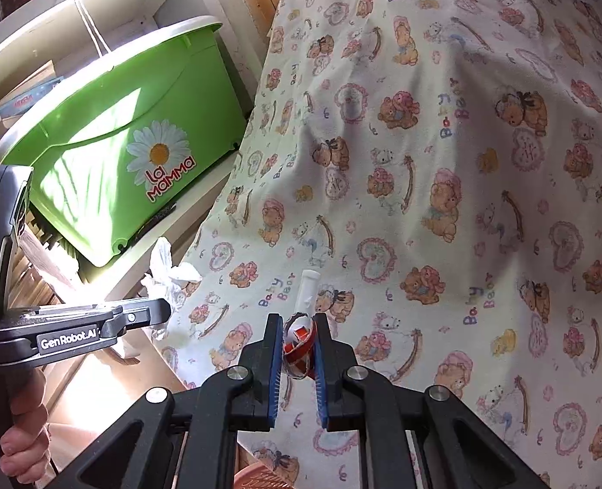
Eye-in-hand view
Is the point at (445, 400) at a shallower depth than the point at (290, 187)?
[A] Yes
[B] No
A
which of the point at (412, 280) and the point at (86, 220) does the camera see from farther away
[A] the point at (412, 280)
[B] the point at (86, 220)
B
What's the camera depth reading for the point at (395, 219)?
[A] 0.198 meters
[B] 0.094 meters
A
At what distance from the camera does the point at (344, 103) appear?
[A] 0.888 meters
[B] 0.419 meters
[C] 0.198 meters
C
Does the point at (273, 325) lie beyond 0.05 meters of the camera?
[A] Yes
[B] No
A
